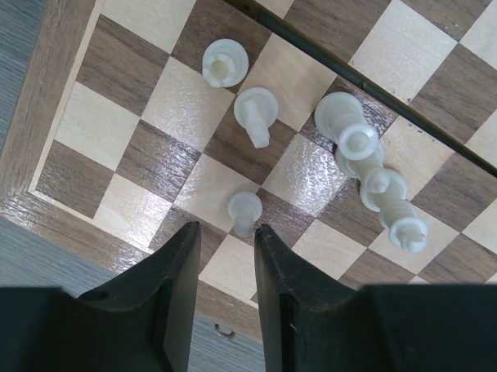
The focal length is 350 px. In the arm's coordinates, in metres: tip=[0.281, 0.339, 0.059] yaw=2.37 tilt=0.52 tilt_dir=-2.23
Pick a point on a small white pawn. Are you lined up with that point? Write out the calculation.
Small white pawn: at (244, 206)
Going straight down, the gripper lands at: (227, 211)
Error right in the picture: about 0.009 m
Error up in the picture: about 0.004 m
Picture right, in the arm's axes = (cos(yaw), sin(yaw)) = (cos(2.37), sin(2.37)) = (-0.717, 0.697)
Picture up, in the arm's axes = (-sin(yaw), cos(yaw)) = (-0.697, -0.717)
Move = error right * picture right + error up * picture up = 0.009 * (-0.717, 0.697) + 0.004 * (-0.697, -0.717) = (-0.009, 0.003) m
Target = tip + move = (0.281, 0.339) + (-0.009, 0.003) = (0.272, 0.342) m
Length of the move = sqrt((-0.009)^2 + 0.003^2) = 0.009 m
Lined up (within 0.02 m)? 0.009 < 0.02, so yes
